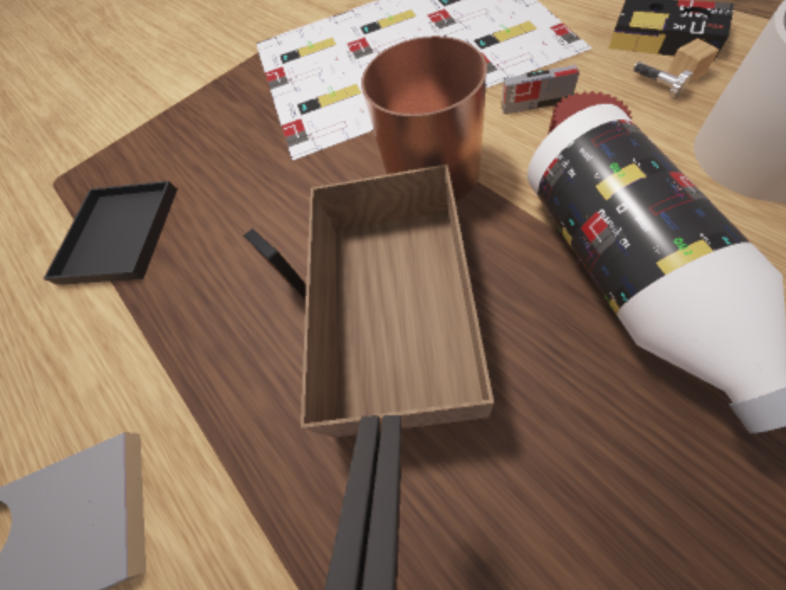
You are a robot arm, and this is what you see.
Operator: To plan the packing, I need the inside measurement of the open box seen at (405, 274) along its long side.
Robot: 14.7 centimeters
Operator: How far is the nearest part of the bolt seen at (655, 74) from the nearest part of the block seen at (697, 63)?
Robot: 0.7 centimeters
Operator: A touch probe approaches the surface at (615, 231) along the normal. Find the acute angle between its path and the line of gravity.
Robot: 51°
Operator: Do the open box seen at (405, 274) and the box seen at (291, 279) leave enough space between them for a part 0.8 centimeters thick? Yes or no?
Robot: yes
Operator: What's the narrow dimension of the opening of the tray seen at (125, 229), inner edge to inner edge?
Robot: 7.3 centimeters
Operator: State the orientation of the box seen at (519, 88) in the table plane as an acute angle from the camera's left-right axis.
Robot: 4°
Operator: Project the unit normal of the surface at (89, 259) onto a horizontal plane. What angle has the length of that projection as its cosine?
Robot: 90°
